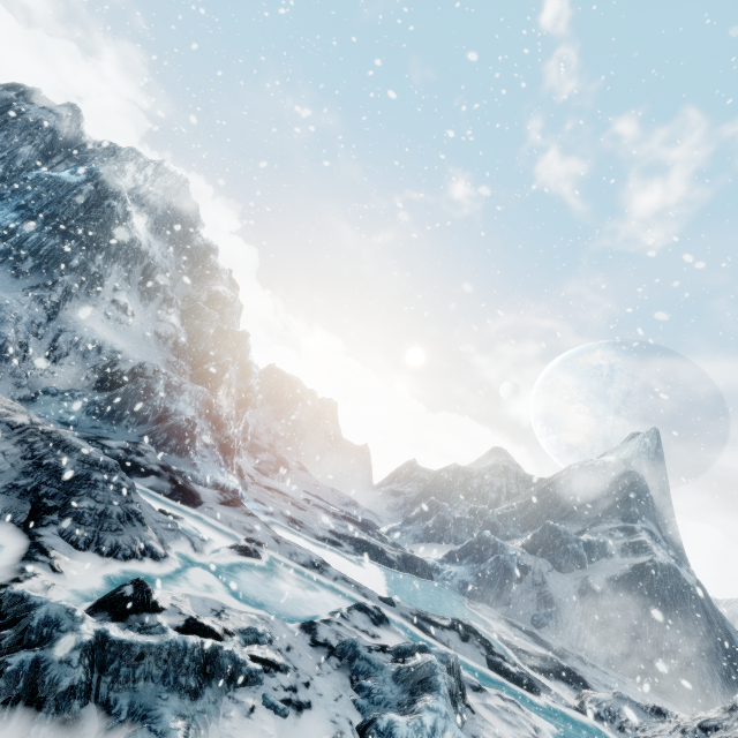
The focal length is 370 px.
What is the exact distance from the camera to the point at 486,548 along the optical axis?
122 feet

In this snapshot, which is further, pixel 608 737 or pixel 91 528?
pixel 608 737

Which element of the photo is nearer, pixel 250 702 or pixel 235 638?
pixel 250 702

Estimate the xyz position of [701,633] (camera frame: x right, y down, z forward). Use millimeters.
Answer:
(28005, 22278, 31062)

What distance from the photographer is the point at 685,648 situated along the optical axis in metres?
29.6

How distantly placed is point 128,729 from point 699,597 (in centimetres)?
4737

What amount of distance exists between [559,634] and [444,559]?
1072 centimetres

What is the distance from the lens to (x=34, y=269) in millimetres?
26156

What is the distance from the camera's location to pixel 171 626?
629 cm

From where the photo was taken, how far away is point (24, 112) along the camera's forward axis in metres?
35.4

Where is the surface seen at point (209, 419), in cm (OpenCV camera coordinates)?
(-1138, 357, 2630)

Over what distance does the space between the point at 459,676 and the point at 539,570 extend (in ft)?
110

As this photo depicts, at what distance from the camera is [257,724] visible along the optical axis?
5379 mm

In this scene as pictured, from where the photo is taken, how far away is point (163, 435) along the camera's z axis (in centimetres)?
2123

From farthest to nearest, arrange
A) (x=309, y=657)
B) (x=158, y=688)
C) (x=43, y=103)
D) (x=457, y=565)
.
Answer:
1. (x=43, y=103)
2. (x=457, y=565)
3. (x=309, y=657)
4. (x=158, y=688)

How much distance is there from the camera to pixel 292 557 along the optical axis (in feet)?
50.9

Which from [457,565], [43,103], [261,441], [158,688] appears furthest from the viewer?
[261,441]

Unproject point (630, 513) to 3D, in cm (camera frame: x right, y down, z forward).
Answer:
(3371, 1868, 4762)

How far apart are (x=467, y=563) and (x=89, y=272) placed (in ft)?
137

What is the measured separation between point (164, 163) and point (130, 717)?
183ft

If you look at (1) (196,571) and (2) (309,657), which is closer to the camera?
(2) (309,657)

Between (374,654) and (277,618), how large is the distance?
292cm

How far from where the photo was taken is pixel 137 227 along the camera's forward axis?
131ft
